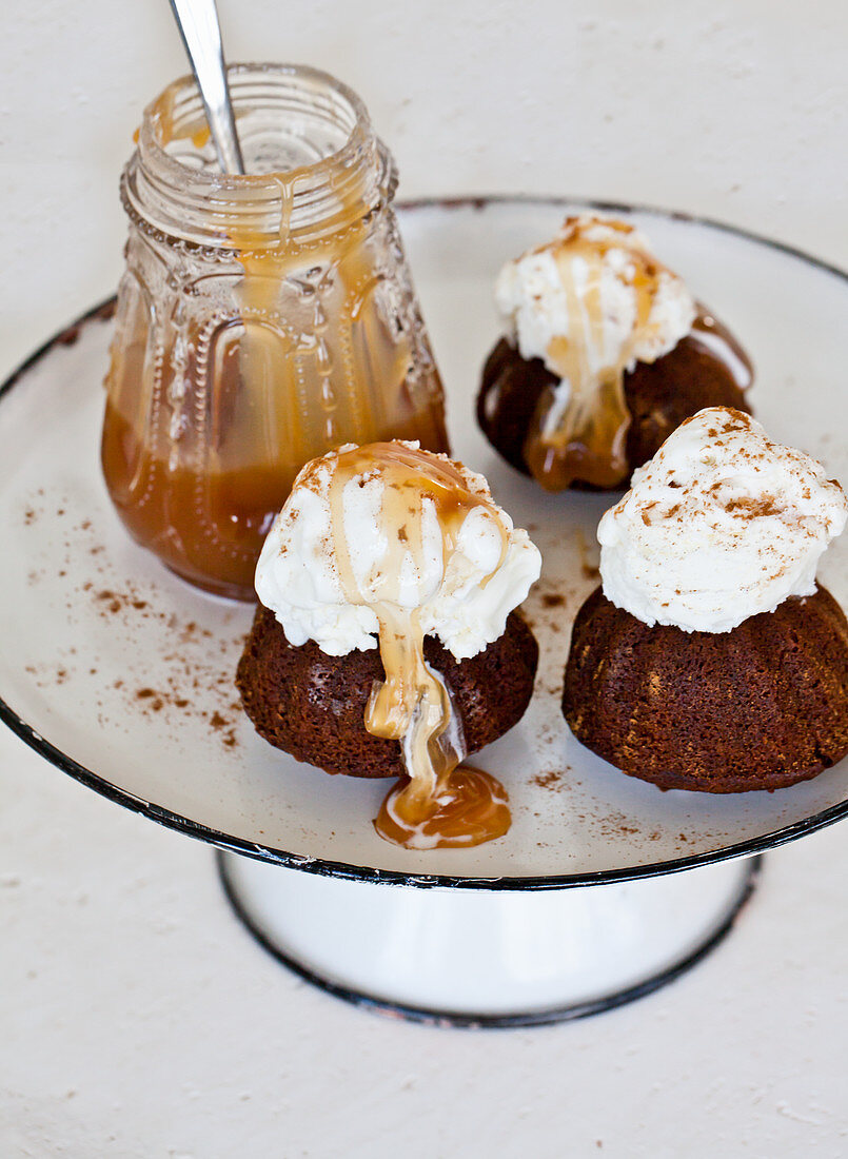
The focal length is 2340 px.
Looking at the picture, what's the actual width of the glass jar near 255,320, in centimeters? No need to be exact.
7 cm
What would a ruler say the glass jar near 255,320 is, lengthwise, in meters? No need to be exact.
0.12 m
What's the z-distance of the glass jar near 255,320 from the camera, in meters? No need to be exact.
0.51 m
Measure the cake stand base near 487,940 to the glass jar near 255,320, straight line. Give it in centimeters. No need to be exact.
16 cm
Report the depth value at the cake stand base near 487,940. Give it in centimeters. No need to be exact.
56 cm
